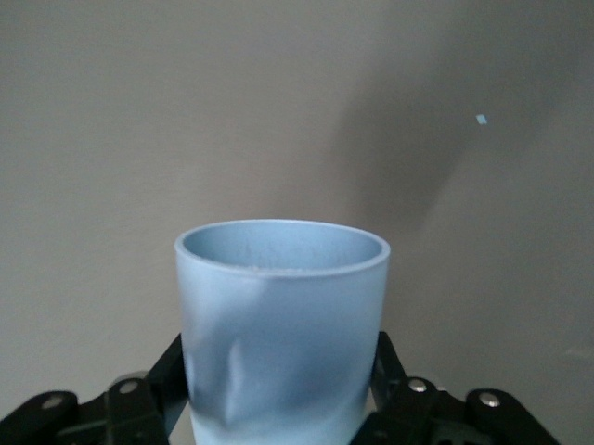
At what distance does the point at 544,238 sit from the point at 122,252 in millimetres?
388

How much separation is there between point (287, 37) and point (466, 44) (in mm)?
140

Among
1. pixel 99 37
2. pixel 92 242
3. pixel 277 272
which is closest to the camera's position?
pixel 277 272

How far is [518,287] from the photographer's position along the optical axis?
0.34 metres

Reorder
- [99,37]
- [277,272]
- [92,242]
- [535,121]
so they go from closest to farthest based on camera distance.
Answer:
1. [277,272]
2. [99,37]
3. [535,121]
4. [92,242]

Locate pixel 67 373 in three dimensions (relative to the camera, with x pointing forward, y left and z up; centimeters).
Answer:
(36.8, 24.0, -15.4)

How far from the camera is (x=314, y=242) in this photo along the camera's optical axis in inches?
7.06

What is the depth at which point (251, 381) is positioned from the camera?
0.340 feet

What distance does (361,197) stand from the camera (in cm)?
31.5

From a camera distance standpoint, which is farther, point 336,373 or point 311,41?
point 311,41

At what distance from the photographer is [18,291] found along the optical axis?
339mm

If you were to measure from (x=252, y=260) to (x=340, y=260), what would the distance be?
42 millimetres

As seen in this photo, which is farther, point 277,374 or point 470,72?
point 470,72

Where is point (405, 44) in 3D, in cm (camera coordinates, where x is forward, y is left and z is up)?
(27.9, -8.3, 14.1)

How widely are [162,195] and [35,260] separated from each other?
0.459ft

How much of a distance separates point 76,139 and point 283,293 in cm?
28.6

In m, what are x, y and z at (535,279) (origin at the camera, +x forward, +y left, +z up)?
(0.340, -0.225, -0.053)

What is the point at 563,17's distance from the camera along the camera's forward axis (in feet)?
0.90

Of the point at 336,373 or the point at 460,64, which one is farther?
the point at 460,64

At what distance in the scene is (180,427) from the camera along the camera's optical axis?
1.270 ft

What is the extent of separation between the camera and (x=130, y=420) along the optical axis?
9.1cm

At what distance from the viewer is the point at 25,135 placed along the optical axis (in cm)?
29.7

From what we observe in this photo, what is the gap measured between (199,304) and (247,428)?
0.04m
